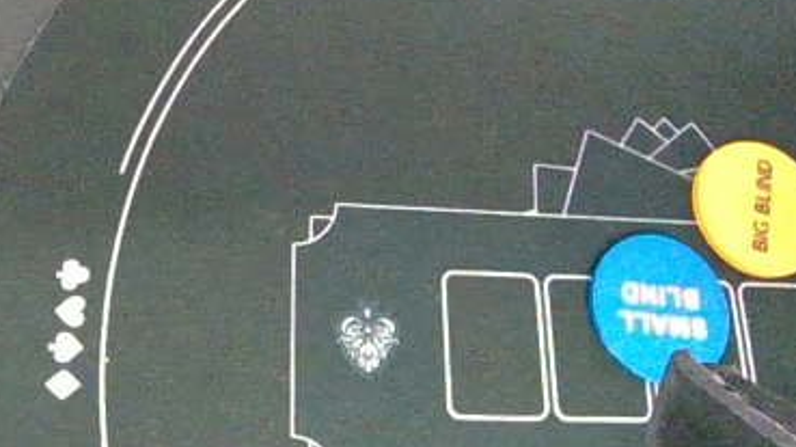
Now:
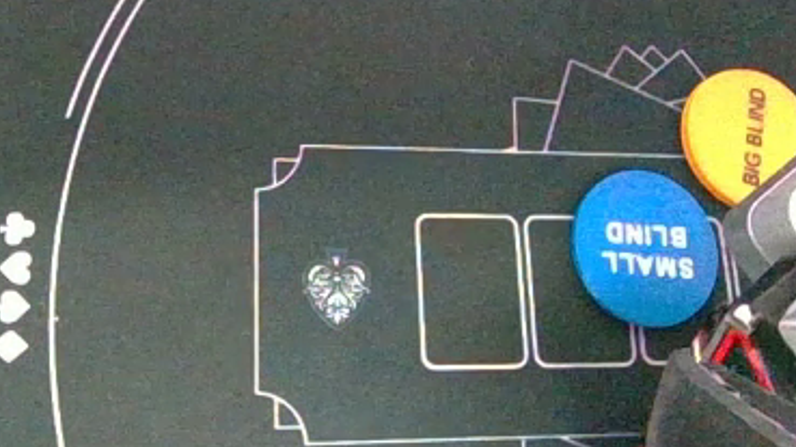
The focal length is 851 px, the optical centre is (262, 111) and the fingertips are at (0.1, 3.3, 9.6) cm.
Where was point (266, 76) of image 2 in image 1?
[305, 137]
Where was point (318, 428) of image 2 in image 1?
out of view
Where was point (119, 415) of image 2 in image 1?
out of view
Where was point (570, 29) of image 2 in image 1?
[587, 101]
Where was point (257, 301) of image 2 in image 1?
[293, 348]
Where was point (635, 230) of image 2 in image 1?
[649, 291]
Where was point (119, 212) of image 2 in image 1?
[168, 261]
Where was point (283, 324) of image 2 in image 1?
[317, 372]
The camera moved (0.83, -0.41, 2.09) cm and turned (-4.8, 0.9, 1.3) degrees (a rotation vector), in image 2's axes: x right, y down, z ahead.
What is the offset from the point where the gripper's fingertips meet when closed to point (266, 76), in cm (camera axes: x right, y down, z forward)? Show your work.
Match in image 1: (305, 137)
Lens distortion: small
With the camera's turn undone = (305, 137) rotated by (4.8, -0.9, -1.3) degrees = (291, 65)
Parallax in x = 291 - 266 = 25 px
Pixels from centre = 291 - 262 = 29 px
Depth = (focal length * move right - pixels from centre * move ahead) / parallax = (851 * 0.83 - 29 * 2.09) / 25 = (706.33 - 60.61) / 25 = 645.72 / 25 = 25.8 cm
Right of the camera = (x - centre x) * depth / focal length = (266 - 262) * 25.8 / 851 = 0.1 cm
Down from the camera = (y - centre y) * depth / focal length = (76 - 111) * 25.8 / 851 = -1.1 cm
From the fingertips = (right, down, depth) - fingertips = (0.1, -1.1, 25.8) - (0.1, 3.3, 9.6) = (0.0, -4.4, 16.2) cm
Would the fingertips close on that exact spot? no
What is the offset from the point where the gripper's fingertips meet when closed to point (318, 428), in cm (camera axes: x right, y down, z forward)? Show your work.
Match in image 1: out of view, so can't triangulate
Depth by eye: about 23.8 cm
Right of the camera = (x - centre x) * depth / focal length = (318 - 262) * 23.8 / 851 = 1.6 cm
Down from the camera = (y - centre y) * depth / focal length = (428 - 111) * 23.8 / 851 = 8.9 cm
From the fingertips = (right, down, depth) - fingertips = (1.6, 8.9, 23.8) - (0.1, 3.3, 9.6) = (1.5, 5.6, 14.2) cm
Would the fingertips close on that exact spot? no
